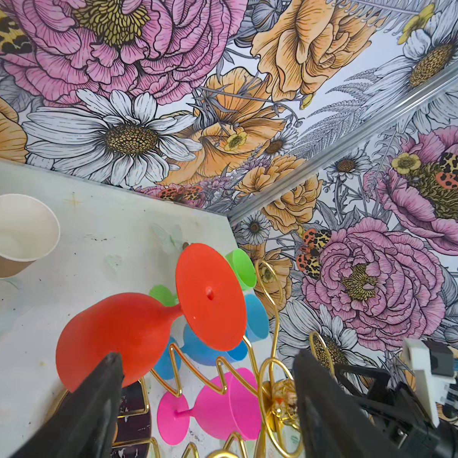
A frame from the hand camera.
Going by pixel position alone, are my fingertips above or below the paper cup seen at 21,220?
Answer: The fingertips appear below the paper cup seen at 21,220 in the picture.
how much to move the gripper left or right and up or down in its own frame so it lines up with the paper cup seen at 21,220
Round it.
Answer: Go 0.24 m left and 0.06 m down.
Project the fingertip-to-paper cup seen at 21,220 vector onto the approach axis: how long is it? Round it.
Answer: About 0.24 m, forward only.
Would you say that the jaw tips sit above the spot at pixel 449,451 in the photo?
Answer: Yes.
